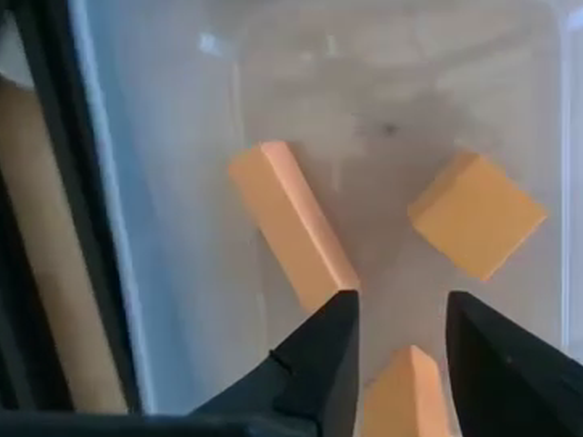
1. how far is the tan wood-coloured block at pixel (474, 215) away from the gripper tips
2.9 inches
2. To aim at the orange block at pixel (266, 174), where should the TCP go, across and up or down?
1.6 inches left; 0.5 inches up
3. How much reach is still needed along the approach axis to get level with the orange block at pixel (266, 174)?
3.0 inches
